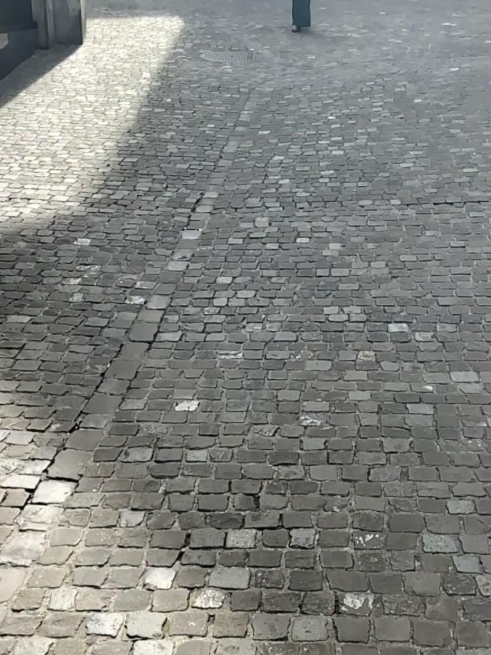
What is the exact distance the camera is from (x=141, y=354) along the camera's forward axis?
13.2ft

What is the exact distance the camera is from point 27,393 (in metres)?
3.69

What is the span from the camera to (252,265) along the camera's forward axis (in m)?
4.97

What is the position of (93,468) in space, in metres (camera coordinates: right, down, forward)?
(-0.51, 0.47, 3.14)

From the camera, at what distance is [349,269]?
4860 mm

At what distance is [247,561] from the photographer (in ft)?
8.57

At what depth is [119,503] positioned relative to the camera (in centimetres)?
293

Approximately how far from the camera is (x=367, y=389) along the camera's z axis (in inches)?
144

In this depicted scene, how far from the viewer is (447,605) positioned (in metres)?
2.37

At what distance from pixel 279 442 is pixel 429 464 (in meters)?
0.53

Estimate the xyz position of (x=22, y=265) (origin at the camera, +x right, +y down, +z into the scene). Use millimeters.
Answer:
(-1171, -322, 5054)

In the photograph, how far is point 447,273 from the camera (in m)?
4.75

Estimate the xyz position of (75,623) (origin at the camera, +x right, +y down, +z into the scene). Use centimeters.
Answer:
(-43, 75, 236)
